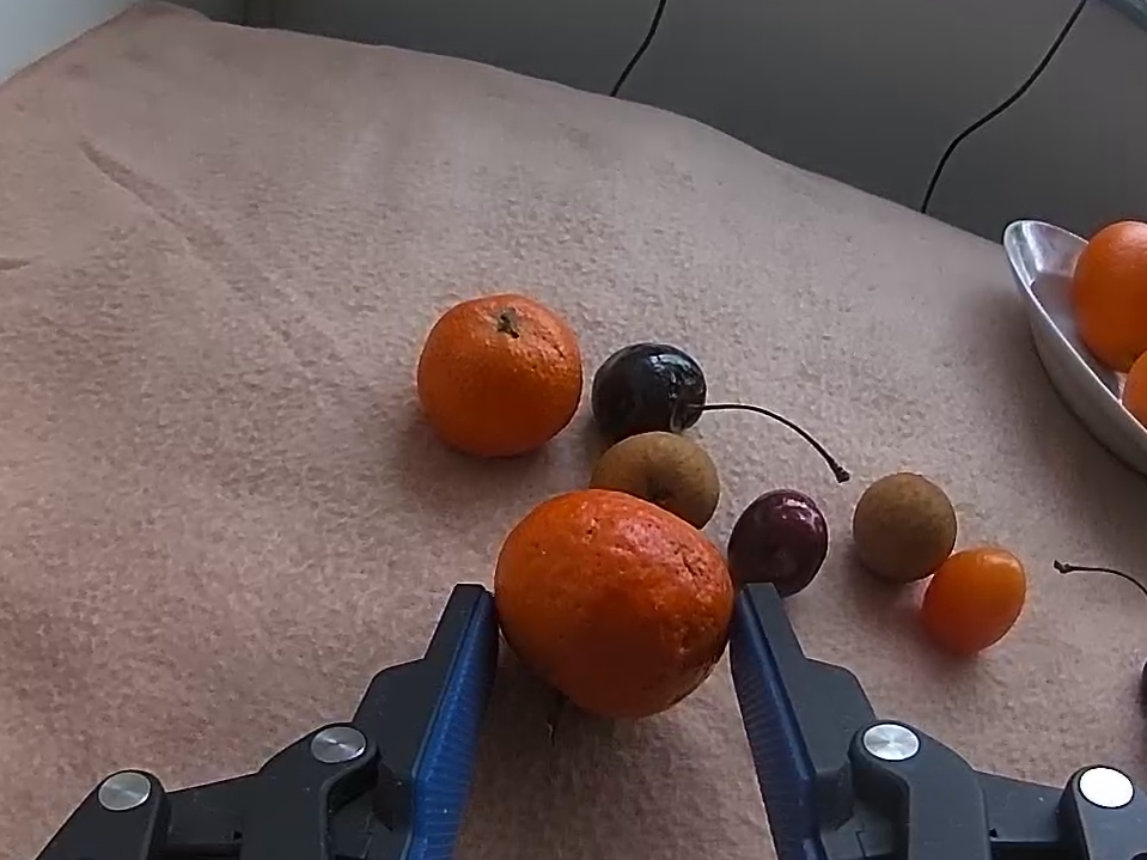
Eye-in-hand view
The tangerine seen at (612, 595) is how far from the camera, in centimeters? 10.4 cm
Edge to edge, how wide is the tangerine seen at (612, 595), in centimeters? 3.8 cm
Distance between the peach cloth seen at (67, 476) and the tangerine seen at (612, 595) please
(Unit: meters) 0.116 m
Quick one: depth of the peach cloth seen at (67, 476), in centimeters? 12.2 cm
